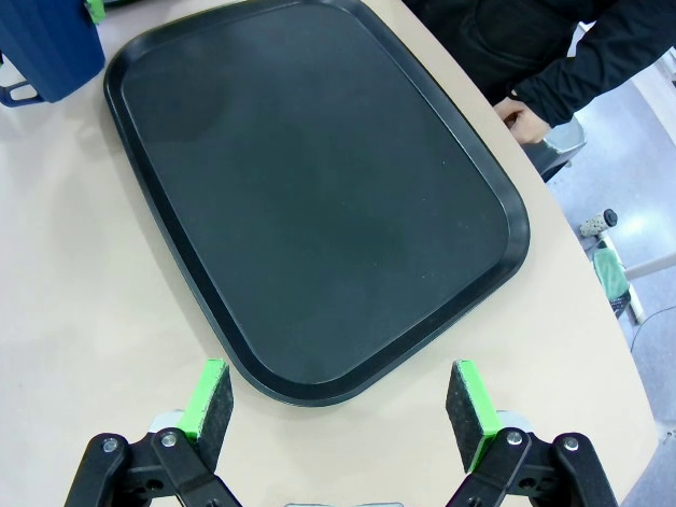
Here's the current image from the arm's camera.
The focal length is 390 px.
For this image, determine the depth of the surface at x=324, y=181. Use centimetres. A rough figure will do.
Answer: The range from the camera to the surface at x=324, y=181 is 28 centimetres.
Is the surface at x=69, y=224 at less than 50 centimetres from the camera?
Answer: yes
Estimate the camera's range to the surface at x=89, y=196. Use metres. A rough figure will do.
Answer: In this image, the depth of the surface at x=89, y=196 is roughly 0.24 metres.
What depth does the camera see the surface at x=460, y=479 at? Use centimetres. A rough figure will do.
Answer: From the viewpoint of this photo, the surface at x=460, y=479 is 24 centimetres away.
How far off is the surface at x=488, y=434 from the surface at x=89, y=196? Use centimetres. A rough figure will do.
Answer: In the real scene, the surface at x=89, y=196 and the surface at x=488, y=434 are separated by 29 centimetres, point to point.
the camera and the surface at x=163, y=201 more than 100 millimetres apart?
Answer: yes
